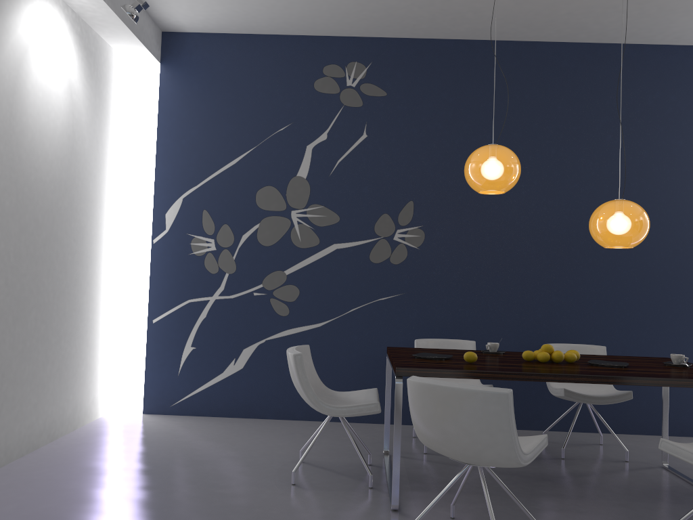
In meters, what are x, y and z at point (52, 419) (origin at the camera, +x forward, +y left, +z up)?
(4.39, 2.15, -1.17)

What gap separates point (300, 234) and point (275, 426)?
169 centimetres

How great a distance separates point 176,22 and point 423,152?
8.15ft

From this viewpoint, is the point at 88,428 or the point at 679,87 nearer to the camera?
the point at 88,428

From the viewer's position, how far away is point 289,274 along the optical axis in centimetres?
542

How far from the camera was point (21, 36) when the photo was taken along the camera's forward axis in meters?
3.83

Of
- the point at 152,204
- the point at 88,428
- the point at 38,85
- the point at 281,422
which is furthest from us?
the point at 152,204

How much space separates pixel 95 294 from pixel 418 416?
3.33m

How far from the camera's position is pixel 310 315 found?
5.40 m

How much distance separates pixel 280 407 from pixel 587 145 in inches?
143

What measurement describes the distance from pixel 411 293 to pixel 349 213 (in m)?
0.91

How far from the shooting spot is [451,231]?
17.7 feet

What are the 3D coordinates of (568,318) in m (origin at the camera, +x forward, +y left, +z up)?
(5.34, -1.98, -0.52)

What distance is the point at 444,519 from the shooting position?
3.19 meters

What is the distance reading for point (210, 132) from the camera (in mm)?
5494

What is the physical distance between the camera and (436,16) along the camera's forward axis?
16.5 feet

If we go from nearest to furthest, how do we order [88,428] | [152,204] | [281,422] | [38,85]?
[38,85] < [88,428] < [281,422] < [152,204]

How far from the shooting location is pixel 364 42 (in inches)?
216

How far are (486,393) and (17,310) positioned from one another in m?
3.05

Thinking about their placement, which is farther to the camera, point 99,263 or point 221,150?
point 221,150

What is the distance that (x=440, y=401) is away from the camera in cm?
268

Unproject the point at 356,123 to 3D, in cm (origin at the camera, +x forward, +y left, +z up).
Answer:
(546, -10, 124)
